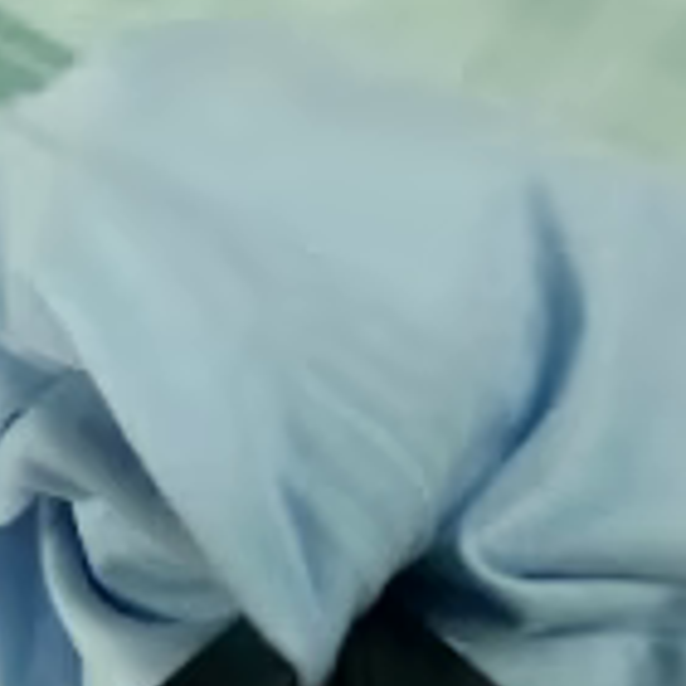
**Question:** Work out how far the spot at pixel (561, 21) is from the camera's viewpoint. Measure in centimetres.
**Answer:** 53.7 centimetres

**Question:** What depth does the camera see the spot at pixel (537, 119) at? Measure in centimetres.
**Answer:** 52.8 centimetres

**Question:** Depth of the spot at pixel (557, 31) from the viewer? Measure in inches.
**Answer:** 21.1 inches

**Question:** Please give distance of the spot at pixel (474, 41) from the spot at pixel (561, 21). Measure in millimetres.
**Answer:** 42 millimetres

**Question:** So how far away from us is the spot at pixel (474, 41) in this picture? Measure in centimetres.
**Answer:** 55.1 centimetres

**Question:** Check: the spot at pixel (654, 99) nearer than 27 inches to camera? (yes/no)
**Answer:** yes

